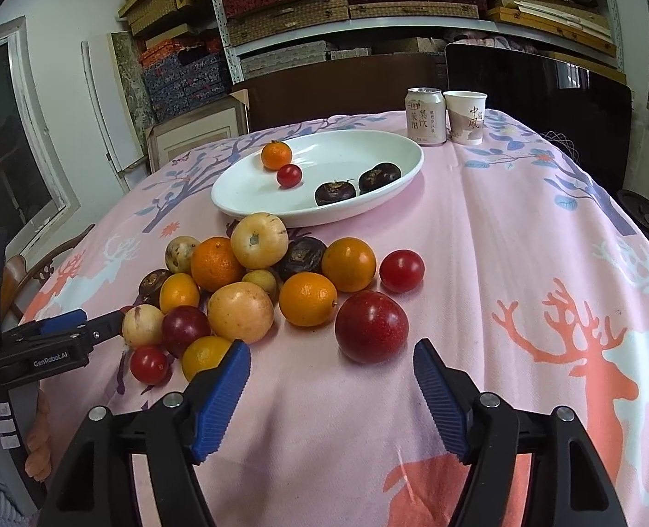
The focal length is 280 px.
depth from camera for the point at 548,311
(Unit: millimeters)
Roughly 143 mm.
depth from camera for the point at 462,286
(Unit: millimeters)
Roughly 183 mm.
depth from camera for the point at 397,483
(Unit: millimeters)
Roughly 100 mm.
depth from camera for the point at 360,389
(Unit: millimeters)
Roughly 147 mm.
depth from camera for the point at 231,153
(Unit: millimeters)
Roughly 543 mm.
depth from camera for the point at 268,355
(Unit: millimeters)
Roughly 177 mm.
